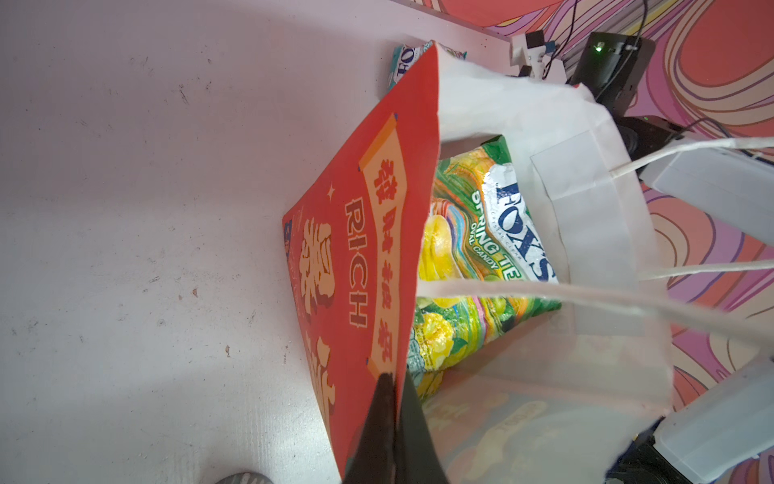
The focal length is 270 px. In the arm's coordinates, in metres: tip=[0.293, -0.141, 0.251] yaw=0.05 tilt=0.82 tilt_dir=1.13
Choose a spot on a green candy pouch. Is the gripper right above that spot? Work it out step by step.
Green candy pouch: at (472, 251)
Going straight down, the gripper lands at: (361, 378)
Gap right in the picture ≈ 0.080 m
Gap up in the picture ≈ 0.060 m
Picture right, in the arm's axes = (cos(yaw), sin(yaw)) = (cos(0.05), sin(0.05)) = (0.999, 0.050)
Picture up, in the arm's axes = (-sin(yaw), cos(yaw)) = (-0.050, 0.999)
Move = gap right × picture right + gap up × picture up = 0.080 × (0.999, 0.050) + 0.060 × (-0.050, 0.999) = (0.077, 0.064) m
Goal = tip + move = (0.293, -0.141) + (0.077, 0.064) = (0.370, -0.077) m
Distance to move = √(0.077² + 0.064²) = 0.100 m
Lined up (within 0.02 m)? 0.100 ≥ 0.02, so no
